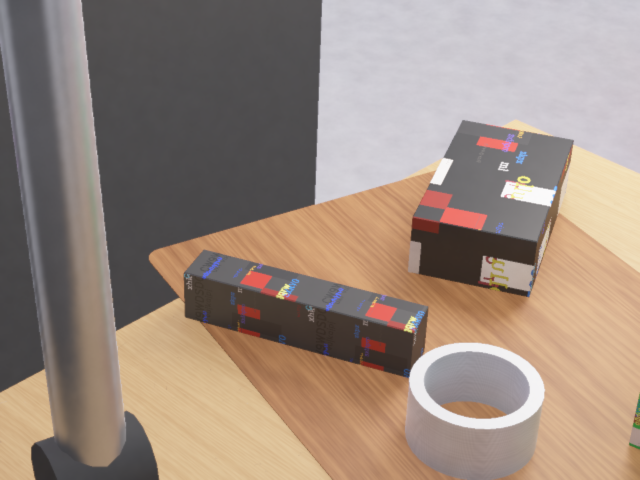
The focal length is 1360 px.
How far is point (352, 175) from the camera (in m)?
2.938
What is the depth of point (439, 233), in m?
1.137
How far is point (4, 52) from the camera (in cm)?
66.3
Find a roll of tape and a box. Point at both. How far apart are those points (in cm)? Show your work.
Roll of tape: at (471, 437), depth ≈ 93.4 cm
Box: at (306, 312), depth ≈ 105.2 cm
Difference in the image plane ≈ 14.0 cm
Depth difference = 105.2 - 93.4 = 11.8 cm
Straight-line distance = √(difference in the image plane² + depth difference²) = √(14.0² + 11.8²) = 18.3 cm
